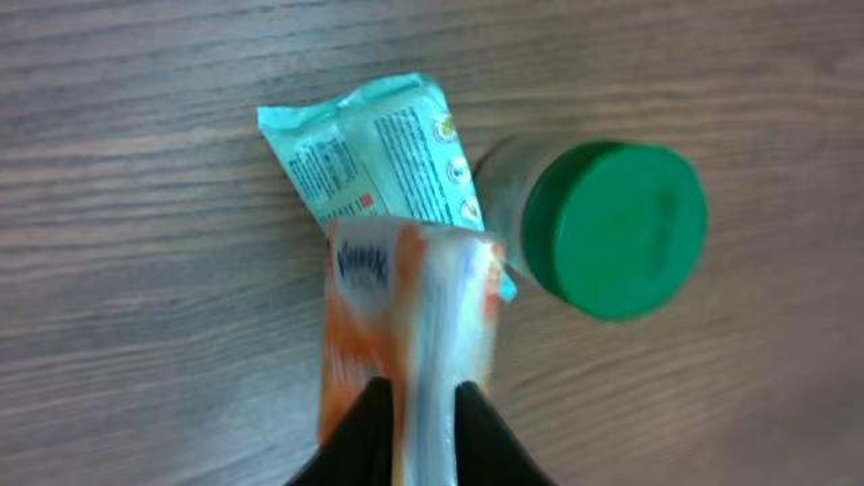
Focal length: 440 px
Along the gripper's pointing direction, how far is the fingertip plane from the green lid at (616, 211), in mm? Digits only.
70

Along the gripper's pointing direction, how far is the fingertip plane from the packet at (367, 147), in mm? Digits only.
105

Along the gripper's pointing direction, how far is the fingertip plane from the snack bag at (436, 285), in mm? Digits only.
5

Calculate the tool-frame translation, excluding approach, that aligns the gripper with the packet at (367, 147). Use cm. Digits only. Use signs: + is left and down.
(2.5, -3.2)

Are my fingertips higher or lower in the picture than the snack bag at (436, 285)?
lower

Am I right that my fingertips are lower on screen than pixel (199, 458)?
nope

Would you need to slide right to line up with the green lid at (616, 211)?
yep

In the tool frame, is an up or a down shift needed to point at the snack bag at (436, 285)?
up

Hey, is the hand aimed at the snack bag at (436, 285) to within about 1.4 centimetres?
nope

